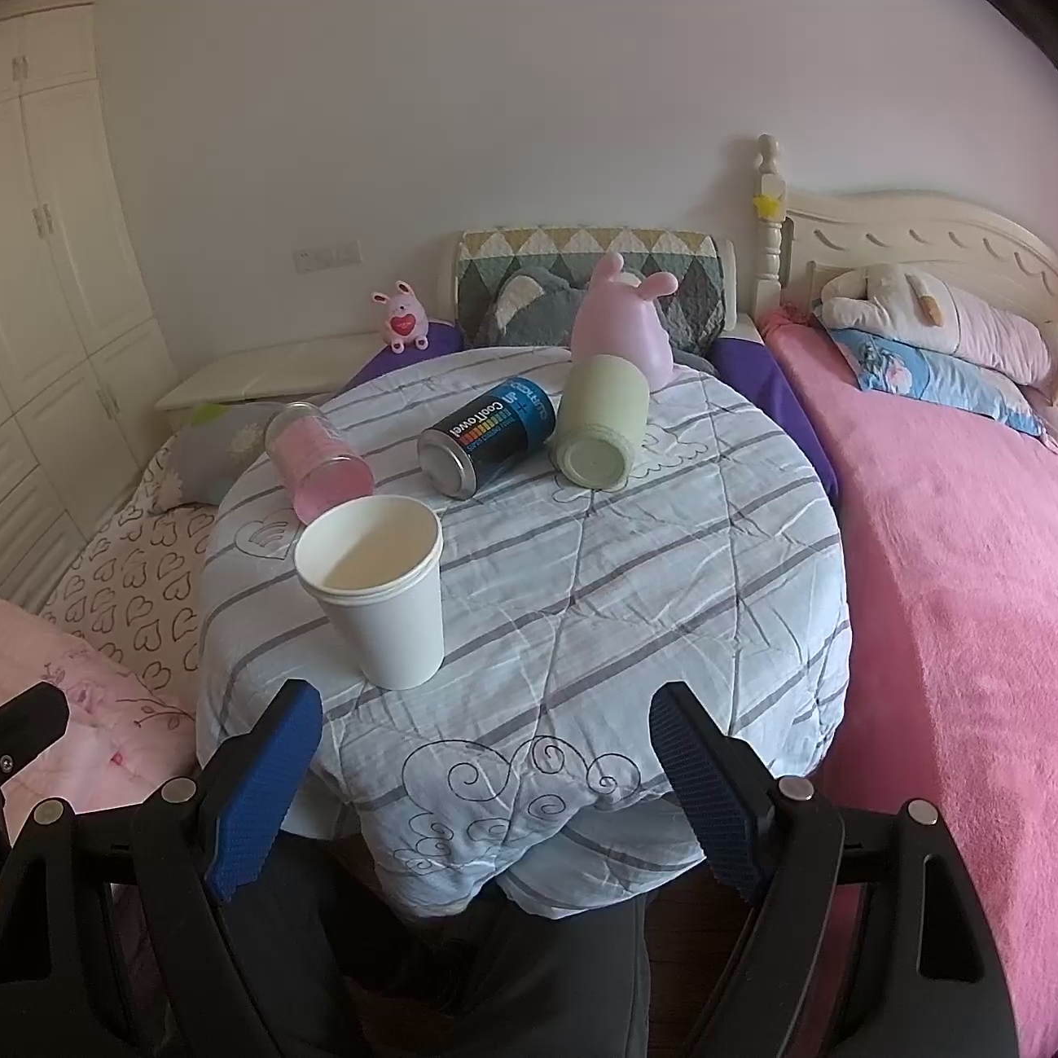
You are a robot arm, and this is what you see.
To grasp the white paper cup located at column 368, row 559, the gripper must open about 6.0 centimeters.
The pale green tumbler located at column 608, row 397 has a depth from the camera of 36.6 centimeters.
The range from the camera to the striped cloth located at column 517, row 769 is 24.0 centimeters.
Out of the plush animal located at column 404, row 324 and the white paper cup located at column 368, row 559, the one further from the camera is the plush animal.
